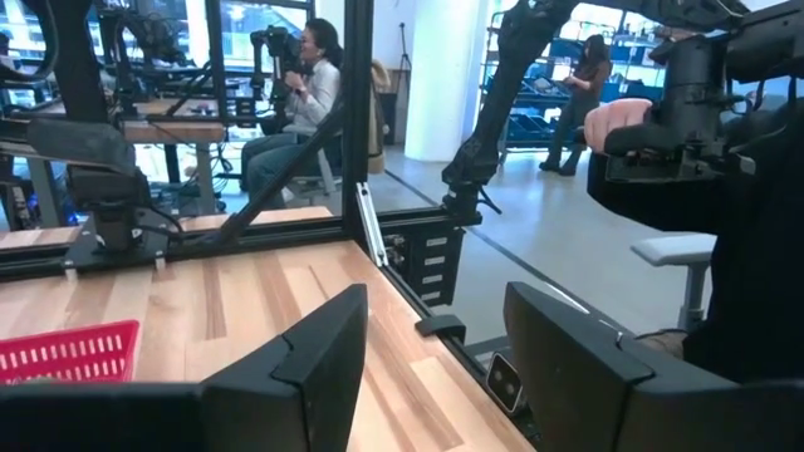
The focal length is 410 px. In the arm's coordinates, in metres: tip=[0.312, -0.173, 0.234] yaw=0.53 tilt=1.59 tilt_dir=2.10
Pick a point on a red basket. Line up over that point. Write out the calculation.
Red basket: at (84, 355)
Where the gripper would land: below the picture
Error right in the picture ≈ -0.300 m
Error up in the picture ≈ 0.221 m
Picture right, in the arm's axes = (cos(yaw), sin(yaw)) = (cos(0.53), sin(0.53)) = (0.863, 0.506)
Picture up, in the arm's axes = (-sin(yaw), cos(yaw)) = (-0.506, 0.863)
Move = error right * picture right + error up * picture up = -0.300 * (0.863, 0.506) + 0.221 * (-0.506, 0.863) = (-0.371, 0.039) m
New position = tip + move = (0.312, -0.173) + (-0.371, 0.039) = (-0.059, -0.134) m
Length of the move = sqrt((-0.371)^2 + 0.039^2) = 0.373 m
Already lined up (within 0.02 m)? 0.373 >= 0.02, so no
